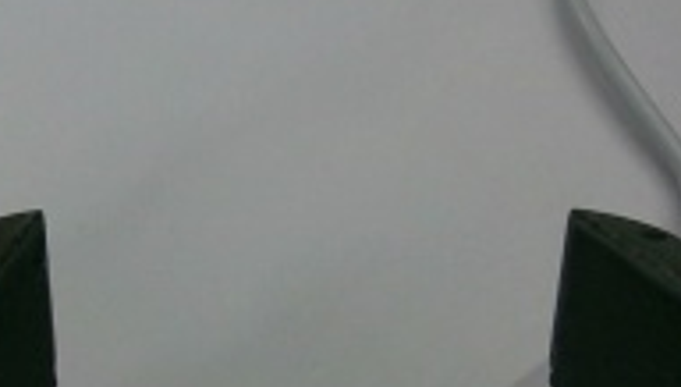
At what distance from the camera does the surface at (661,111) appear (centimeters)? The camera is 26.5 cm from the surface at (661,111).
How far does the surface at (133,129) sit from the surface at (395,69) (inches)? It's about 3.6 in.
